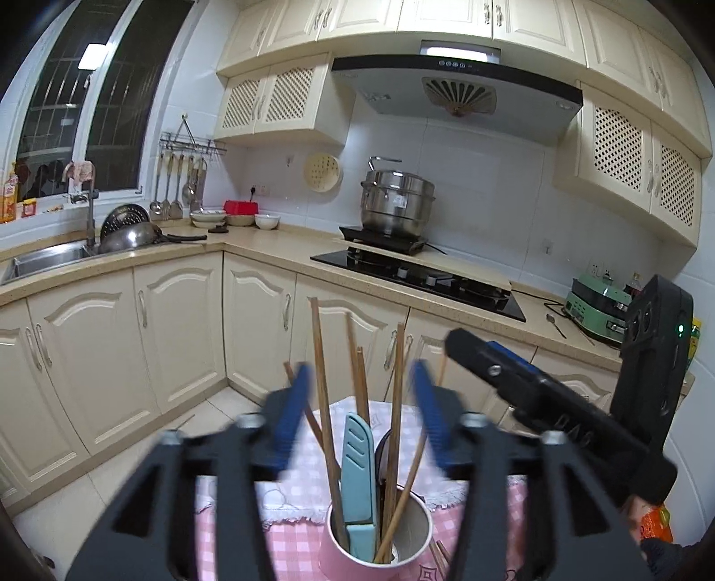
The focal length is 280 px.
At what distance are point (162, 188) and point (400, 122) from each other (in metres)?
1.32

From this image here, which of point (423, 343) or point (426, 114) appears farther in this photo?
point (426, 114)

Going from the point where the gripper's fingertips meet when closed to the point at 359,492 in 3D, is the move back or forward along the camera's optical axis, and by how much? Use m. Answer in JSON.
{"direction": "forward", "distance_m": 0.033}

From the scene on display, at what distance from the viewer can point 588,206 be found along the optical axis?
910 mm

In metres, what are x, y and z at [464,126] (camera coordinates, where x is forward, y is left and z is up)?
(1.067, -0.499, 0.830)

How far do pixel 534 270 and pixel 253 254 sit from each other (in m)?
1.24

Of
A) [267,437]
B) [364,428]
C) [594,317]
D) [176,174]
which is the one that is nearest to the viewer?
[267,437]

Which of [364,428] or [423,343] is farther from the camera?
[423,343]

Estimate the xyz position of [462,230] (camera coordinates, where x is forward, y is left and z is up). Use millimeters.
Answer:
(1212, -482, 323)

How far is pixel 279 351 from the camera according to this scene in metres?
1.07

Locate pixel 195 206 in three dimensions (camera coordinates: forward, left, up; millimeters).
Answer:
(1368, 984, 557)

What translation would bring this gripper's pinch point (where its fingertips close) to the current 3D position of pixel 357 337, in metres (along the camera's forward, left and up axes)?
(0.767, 0.010, -0.090)

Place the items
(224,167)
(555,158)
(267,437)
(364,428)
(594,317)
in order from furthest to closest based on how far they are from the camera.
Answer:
1. (224,167)
2. (555,158)
3. (594,317)
4. (364,428)
5. (267,437)

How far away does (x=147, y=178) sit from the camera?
3.417 feet

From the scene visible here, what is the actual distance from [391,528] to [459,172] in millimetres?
1331

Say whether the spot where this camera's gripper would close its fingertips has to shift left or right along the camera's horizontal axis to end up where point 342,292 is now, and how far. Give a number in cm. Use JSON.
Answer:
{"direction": "left", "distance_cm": 5.5}

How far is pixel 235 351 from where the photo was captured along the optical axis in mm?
1205

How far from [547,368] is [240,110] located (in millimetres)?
1842

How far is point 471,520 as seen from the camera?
0.131 ft

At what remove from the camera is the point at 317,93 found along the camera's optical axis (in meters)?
0.98

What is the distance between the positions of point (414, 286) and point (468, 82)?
2.610ft

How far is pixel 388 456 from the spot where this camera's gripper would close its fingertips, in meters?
0.10

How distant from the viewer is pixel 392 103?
3.431 ft

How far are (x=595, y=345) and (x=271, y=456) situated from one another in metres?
0.98

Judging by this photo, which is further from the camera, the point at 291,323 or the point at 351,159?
the point at 351,159

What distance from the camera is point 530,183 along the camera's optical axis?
1017 mm

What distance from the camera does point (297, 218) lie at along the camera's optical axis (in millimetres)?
1548
